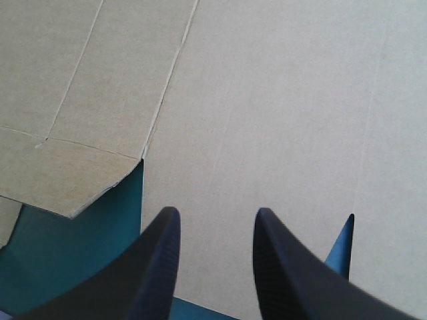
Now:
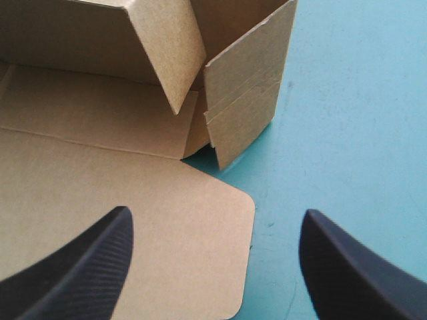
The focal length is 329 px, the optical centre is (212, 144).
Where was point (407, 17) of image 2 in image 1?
out of view
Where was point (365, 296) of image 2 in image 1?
on the gripper
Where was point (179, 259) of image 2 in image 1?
[217, 199]
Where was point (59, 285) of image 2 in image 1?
on the gripper
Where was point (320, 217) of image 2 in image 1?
on the gripper
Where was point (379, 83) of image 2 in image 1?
out of view
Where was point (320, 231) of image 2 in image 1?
on the gripper
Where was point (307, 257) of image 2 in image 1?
on the gripper
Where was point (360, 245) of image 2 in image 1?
on the gripper
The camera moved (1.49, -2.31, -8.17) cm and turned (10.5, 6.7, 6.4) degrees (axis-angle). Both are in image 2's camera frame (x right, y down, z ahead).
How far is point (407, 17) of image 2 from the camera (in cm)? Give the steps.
In image 1: out of view, so can't triangulate
Depth ≈ 47.4 cm
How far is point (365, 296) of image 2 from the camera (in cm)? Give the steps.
In image 1: it moves with the camera, so can't triangulate
Depth ≈ 7.5 cm
